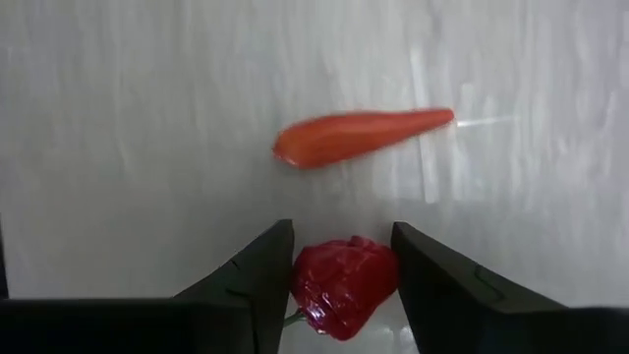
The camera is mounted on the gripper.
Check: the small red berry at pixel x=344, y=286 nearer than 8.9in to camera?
yes
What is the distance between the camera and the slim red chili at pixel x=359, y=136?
99mm
